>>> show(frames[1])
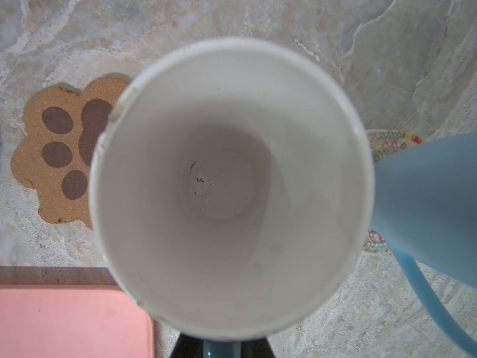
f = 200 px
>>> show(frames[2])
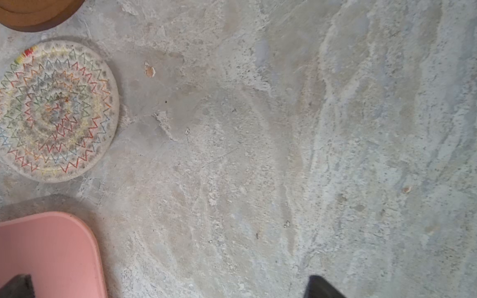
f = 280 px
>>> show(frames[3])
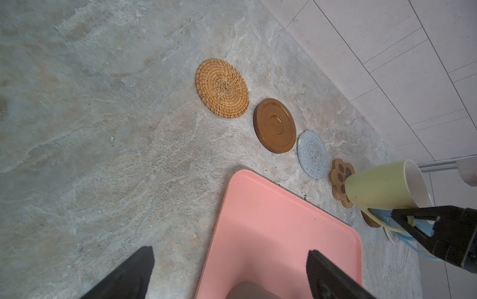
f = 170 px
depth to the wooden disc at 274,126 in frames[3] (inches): 13.5
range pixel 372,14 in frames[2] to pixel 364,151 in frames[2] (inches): 3.7
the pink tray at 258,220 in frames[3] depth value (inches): 11.1
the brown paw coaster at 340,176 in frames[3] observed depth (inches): 16.9
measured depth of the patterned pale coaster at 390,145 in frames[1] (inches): 7.6
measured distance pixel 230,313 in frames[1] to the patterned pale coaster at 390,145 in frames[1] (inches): 7.8
